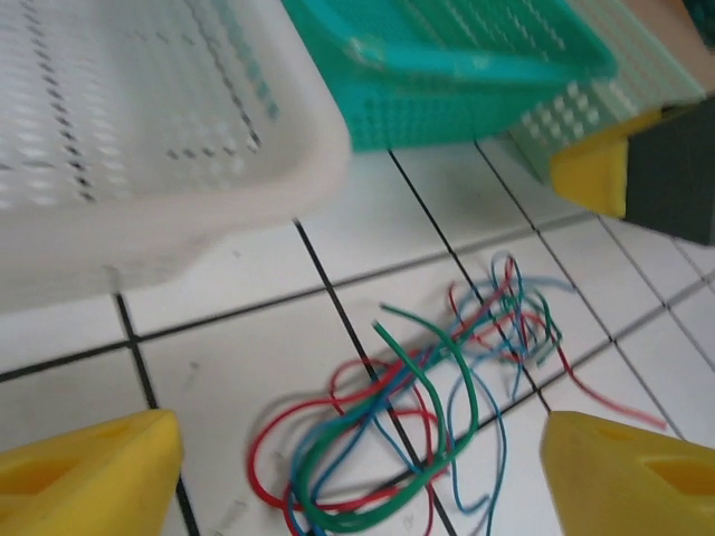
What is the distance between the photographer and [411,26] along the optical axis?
0.426 m

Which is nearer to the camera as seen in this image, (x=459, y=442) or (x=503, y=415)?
(x=459, y=442)

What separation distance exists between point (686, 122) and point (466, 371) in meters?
0.147

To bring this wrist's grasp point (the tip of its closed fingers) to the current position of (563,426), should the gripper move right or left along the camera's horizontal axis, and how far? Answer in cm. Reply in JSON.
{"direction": "right", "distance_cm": 3.9}

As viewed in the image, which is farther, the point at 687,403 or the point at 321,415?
the point at 687,403

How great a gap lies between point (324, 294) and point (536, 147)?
0.872 feet

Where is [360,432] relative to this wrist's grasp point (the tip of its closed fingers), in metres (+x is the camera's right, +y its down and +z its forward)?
(0.001, 0.040, 0.108)

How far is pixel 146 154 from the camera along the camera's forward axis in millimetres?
233

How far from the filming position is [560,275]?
336mm

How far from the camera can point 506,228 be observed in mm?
338

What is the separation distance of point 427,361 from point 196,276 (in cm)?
12.4

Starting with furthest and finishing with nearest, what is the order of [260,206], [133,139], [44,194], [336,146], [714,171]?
1. [133,139]
2. [44,194]
3. [714,171]
4. [336,146]
5. [260,206]

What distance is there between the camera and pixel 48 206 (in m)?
0.196

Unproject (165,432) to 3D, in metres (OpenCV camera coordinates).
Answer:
(-0.038, 0.033, 0.088)

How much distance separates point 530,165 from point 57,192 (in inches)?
14.35

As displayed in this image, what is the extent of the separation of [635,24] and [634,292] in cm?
36.6

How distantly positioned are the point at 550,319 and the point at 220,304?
0.694ft

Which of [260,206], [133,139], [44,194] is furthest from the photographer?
[133,139]

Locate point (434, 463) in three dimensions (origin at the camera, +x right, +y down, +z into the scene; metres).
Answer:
(0.037, 0.090, 0.205)

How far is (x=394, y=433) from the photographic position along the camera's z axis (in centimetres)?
21.3

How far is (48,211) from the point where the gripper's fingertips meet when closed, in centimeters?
8.2

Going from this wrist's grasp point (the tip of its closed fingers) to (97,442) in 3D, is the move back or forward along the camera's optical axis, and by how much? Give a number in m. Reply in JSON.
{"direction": "back", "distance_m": 0.018}

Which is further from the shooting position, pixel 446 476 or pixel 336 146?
pixel 446 476

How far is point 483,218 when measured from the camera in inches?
13.08

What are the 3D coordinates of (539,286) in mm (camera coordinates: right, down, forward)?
(133, 11, 319)

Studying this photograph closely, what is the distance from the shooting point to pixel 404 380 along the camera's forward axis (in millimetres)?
219

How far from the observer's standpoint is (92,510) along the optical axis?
66 mm
